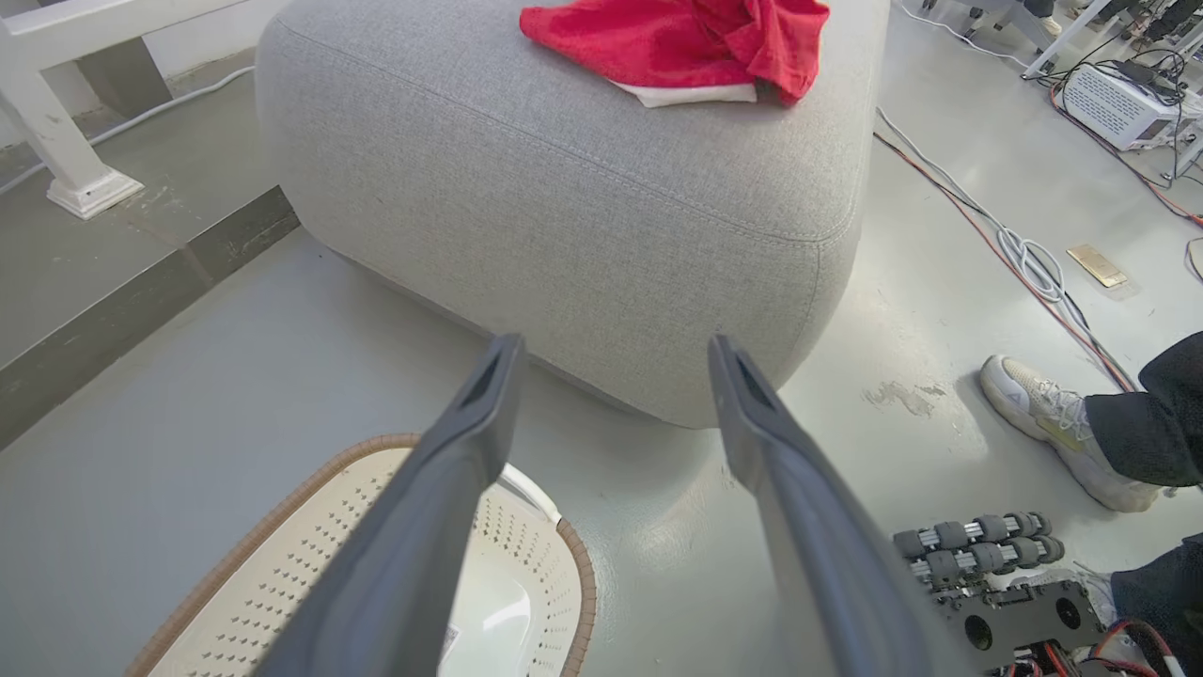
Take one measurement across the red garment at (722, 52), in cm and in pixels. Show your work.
Actual span ≈ 19.1 cm
Edge pixels: (560, 52), (818, 52)
Apparent span = 818 - 560 = 258 px
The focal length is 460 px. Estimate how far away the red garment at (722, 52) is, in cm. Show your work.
Distance from the camera = focal length * actual span / apparent span = 460 * 19.1 / 258 = 34.1 cm
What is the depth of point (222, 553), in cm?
40.1
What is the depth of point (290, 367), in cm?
51.6
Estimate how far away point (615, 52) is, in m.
0.315
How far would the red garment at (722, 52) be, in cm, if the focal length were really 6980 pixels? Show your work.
Distance from the camera = focal length * actual span / apparent span = 6980 * 19.1 / 258 = 516.7 cm
